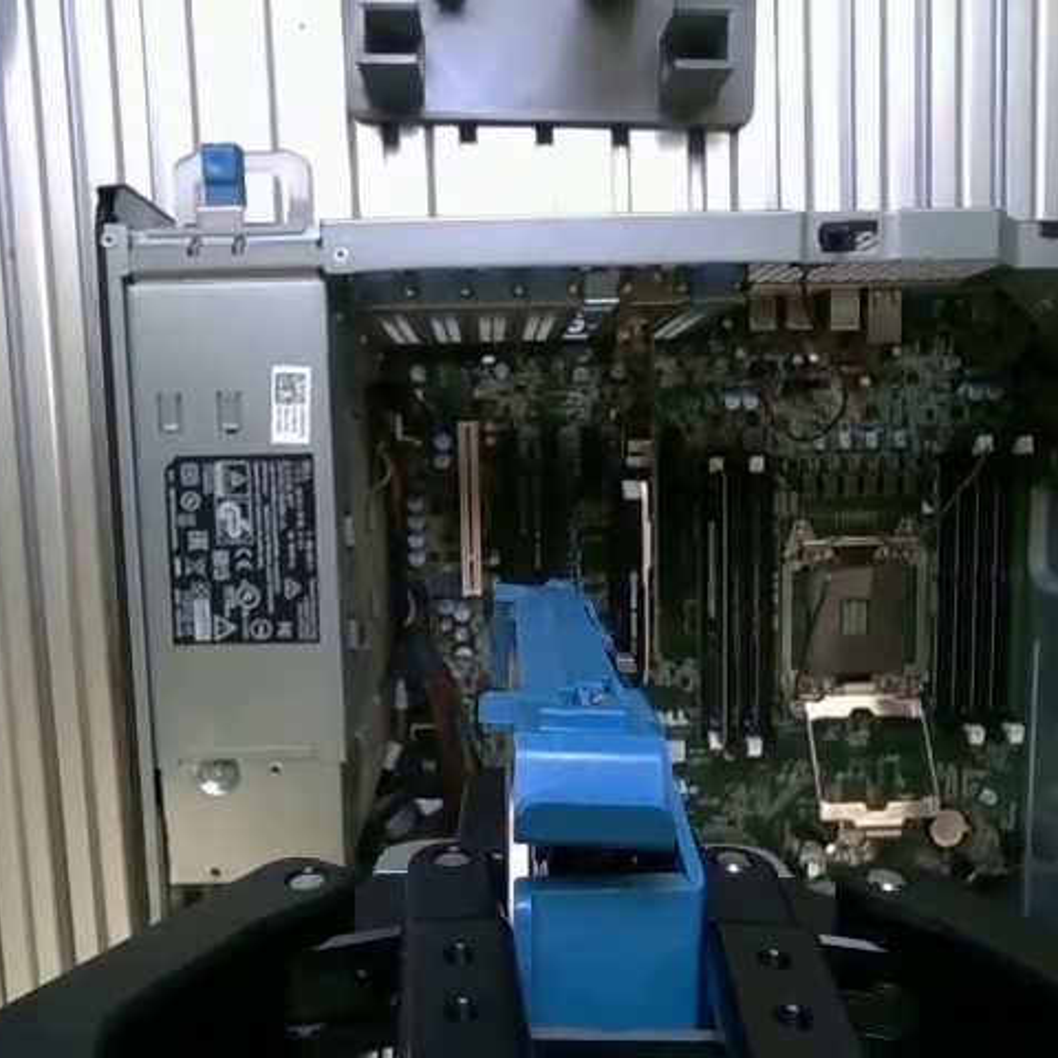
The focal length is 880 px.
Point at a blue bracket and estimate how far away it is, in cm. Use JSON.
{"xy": [607, 942], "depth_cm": 10.5}
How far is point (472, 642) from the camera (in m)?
0.449
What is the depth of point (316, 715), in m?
0.304
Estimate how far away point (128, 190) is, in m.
0.294
